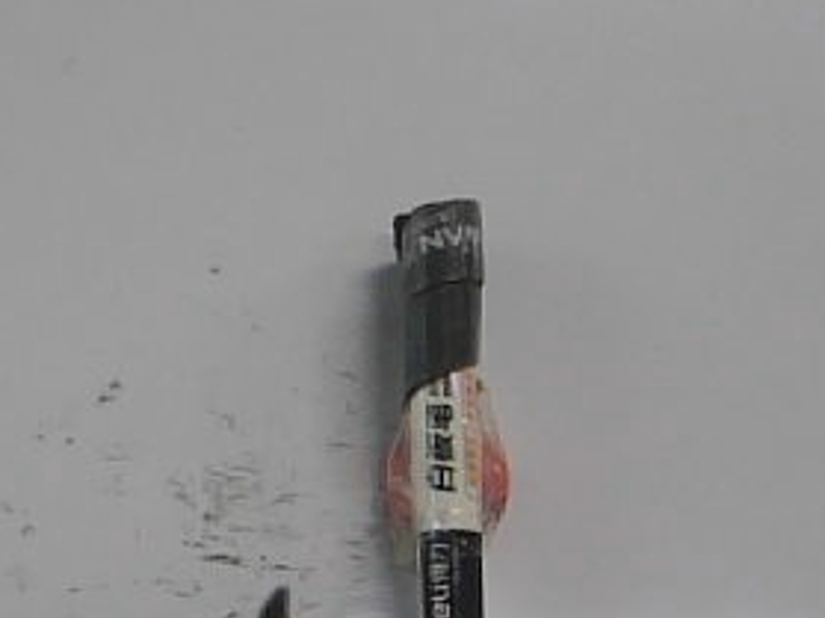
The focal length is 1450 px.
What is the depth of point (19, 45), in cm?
37.8
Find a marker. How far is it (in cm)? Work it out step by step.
Location: (445, 459)
Edge pixels: (391, 498), (504, 498)
Size in the image = 504 - 391 = 113 px
True size: about 2.6 cm
Depth = focal length * true size / size in the image = 1450 * 2.6 / 113 = 33.4 cm
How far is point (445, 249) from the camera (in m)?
0.335
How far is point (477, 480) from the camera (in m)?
0.327
